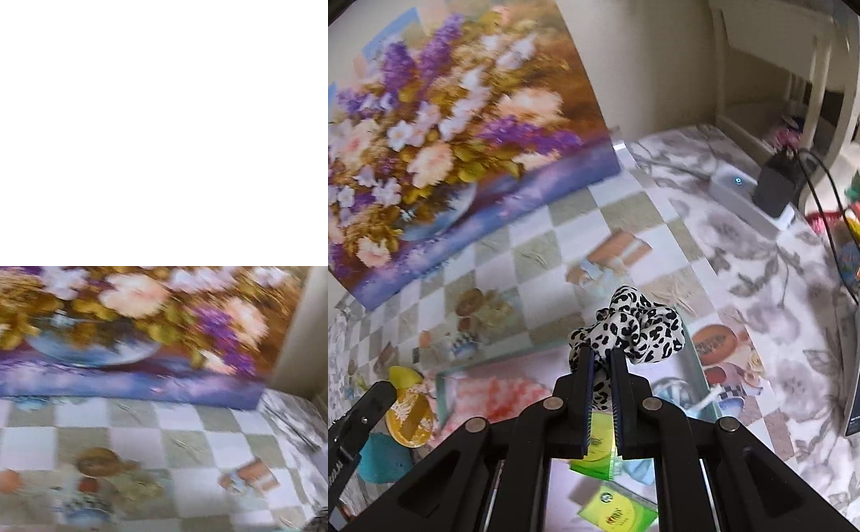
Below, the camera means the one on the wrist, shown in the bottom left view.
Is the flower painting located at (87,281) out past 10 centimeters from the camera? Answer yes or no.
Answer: yes
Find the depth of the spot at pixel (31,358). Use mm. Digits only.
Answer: 316
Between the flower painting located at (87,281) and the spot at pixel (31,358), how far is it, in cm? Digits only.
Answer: 11.9
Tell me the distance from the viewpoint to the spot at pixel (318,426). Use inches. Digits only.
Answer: 20.1
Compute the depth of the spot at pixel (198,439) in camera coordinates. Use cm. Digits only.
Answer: 36.4
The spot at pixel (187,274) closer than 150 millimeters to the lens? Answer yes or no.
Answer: no
